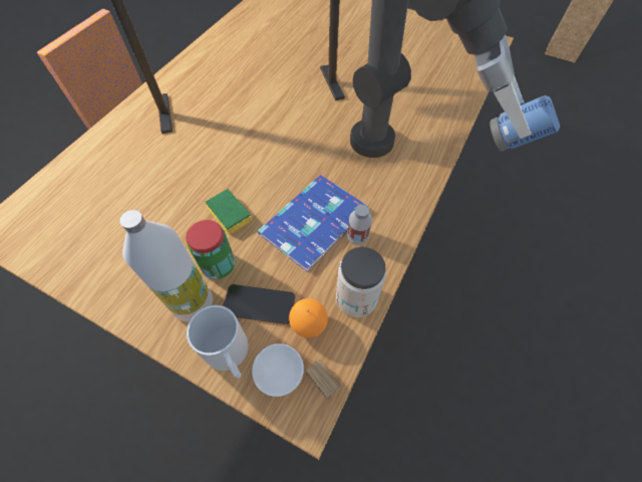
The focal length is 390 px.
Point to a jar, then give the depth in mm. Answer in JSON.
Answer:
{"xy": [535, 119], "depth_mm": 656}

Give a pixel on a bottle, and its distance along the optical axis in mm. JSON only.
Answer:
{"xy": [359, 225], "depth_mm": 830}

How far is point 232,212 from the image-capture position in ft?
2.974

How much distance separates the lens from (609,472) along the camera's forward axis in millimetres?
1395

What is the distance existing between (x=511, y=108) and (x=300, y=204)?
0.489m

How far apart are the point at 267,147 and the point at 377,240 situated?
0.407m

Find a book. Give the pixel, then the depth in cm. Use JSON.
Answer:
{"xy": [311, 222], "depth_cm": 90.7}

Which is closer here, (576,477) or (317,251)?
(317,251)

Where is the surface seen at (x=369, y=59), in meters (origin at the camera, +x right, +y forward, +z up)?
(0.106, 0.842, 0.394)

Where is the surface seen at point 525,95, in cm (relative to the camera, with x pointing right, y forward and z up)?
(129.9, 245.9, 92.2)

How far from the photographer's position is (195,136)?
1.074 m

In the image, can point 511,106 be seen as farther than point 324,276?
No

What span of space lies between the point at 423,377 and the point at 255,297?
102.4 centimetres

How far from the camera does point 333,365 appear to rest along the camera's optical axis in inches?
29.68

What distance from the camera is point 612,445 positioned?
144.0 cm

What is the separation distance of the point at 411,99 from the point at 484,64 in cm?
61.8

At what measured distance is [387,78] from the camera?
2.779ft

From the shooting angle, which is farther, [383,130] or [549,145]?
[549,145]

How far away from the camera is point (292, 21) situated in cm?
136.9

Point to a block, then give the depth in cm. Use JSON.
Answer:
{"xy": [323, 379], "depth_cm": 71.7}

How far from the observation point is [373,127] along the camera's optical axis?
0.973 meters
